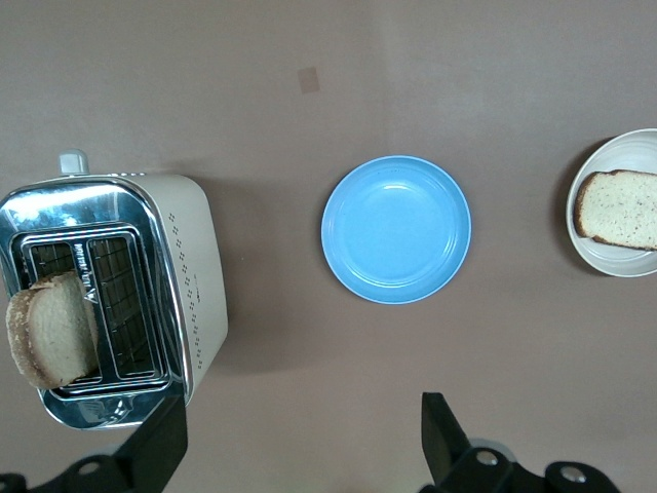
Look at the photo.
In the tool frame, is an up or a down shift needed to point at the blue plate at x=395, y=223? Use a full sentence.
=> In the tool frame, the vertical direction toward the blue plate at x=395, y=223 is up.
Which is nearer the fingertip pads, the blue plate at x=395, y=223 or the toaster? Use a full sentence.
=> Out of the blue plate and the toaster, the TCP is closer to the toaster.
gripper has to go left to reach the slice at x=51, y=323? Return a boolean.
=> true
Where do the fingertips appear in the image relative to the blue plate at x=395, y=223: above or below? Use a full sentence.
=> The fingertips appear below the blue plate at x=395, y=223 in the image.
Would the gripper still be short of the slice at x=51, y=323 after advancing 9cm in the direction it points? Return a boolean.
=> true
